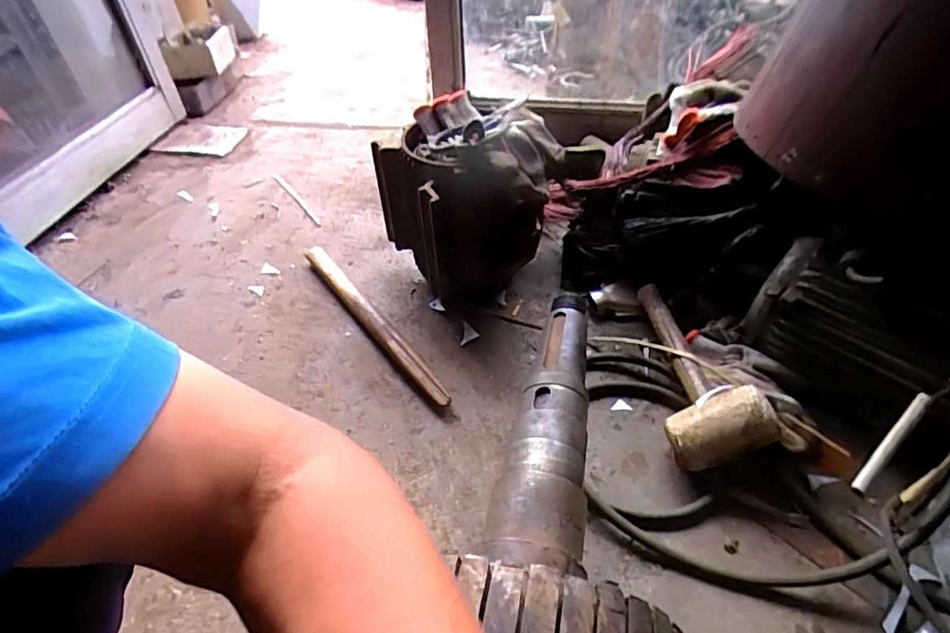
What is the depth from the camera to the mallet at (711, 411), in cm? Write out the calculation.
Edges: (649, 285), (713, 468)
Real size parallel to the image plane ≈ 24.1 cm
Apparent size = sqrt((713 - 649)^2 + (468 - 285)^2) = 194 px
Focal length ≈ 530 px
Depth = focal length * real size / apparent size = 530 * 24.1 / 194 = 65.8 cm
